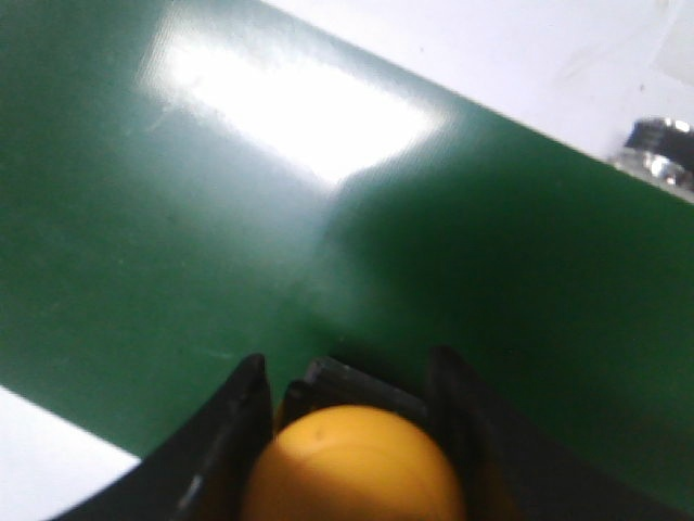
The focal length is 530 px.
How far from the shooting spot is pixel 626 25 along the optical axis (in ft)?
0.70

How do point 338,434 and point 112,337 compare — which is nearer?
point 338,434

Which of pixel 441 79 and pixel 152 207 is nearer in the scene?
pixel 152 207

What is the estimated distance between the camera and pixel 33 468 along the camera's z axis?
0.26 m

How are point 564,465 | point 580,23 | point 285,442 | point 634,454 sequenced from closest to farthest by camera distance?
point 564,465, point 285,442, point 634,454, point 580,23

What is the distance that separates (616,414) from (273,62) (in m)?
0.14

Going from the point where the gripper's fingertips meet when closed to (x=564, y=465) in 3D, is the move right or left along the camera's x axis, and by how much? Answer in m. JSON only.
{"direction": "right", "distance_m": 0.026}

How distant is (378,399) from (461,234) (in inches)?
2.13

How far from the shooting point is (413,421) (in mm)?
126

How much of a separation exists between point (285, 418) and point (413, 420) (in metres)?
0.03

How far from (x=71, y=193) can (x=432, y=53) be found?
14.8 cm

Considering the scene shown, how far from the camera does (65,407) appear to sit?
175 mm

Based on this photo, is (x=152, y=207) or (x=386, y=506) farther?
(x=152, y=207)

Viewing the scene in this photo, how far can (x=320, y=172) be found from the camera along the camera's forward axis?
16.1cm

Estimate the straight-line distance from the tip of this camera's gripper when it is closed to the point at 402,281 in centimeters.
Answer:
5.2

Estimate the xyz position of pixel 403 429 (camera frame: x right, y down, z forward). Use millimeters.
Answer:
(11, 32, 94)

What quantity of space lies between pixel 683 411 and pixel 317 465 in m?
0.12

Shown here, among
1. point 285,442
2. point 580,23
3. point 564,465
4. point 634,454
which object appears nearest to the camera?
point 564,465

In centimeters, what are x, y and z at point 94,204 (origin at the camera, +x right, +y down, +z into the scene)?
(-7.8, -1.4, 16.9)

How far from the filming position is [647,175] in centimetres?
18.1

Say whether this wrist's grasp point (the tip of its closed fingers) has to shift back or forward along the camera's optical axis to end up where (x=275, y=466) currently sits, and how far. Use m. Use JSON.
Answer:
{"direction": "back", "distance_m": 0.028}

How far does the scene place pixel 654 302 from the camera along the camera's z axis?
15.4cm

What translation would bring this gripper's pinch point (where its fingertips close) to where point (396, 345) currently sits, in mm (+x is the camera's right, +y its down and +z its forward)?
(13, -2, 46)

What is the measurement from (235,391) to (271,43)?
0.11m

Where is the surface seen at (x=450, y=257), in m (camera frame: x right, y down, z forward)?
(0.032, 0.003, 0.159)

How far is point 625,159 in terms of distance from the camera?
18.5cm

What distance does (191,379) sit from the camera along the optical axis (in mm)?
170
